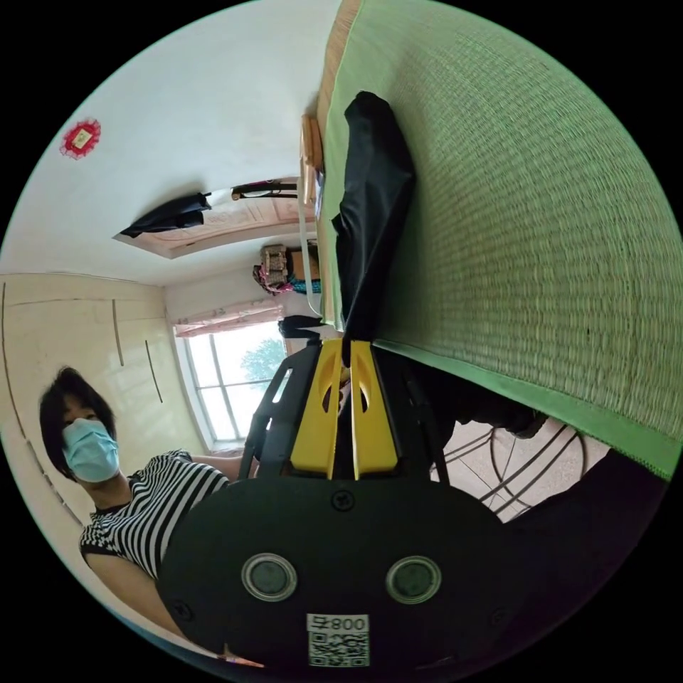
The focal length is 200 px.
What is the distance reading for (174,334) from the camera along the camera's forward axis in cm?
373.6

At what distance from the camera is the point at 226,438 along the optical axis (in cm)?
484.8

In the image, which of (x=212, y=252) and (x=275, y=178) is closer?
(x=275, y=178)

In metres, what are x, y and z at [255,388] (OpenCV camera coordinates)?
(-2.252, 1.028, 4.619)

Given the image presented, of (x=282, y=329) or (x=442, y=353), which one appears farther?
(x=282, y=329)

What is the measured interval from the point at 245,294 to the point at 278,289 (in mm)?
1272

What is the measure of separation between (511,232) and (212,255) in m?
3.964

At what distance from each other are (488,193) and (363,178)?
0.293 meters

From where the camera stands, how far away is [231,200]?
1.667 meters

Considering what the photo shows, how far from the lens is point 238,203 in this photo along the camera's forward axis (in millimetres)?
1768

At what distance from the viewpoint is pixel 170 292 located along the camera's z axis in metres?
3.522

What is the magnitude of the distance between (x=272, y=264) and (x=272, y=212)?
3.157ft

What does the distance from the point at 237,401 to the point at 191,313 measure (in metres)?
2.448

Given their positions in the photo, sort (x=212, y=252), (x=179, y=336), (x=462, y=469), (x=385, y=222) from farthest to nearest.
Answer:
(x=179, y=336) > (x=212, y=252) > (x=462, y=469) > (x=385, y=222)

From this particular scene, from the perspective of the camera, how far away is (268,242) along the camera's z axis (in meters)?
2.963

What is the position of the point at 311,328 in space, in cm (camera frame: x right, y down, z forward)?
(-75.2, -39.8, 425.6)

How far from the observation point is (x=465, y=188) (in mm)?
154

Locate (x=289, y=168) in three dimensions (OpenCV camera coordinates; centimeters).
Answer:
(-50.4, -157.4, 132.5)

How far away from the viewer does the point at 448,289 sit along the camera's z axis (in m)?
0.223

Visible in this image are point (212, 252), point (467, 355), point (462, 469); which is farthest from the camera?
point (212, 252)

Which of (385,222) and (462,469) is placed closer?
(385,222)

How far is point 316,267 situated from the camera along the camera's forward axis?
3.274 metres

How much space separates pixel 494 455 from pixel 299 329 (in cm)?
386.9
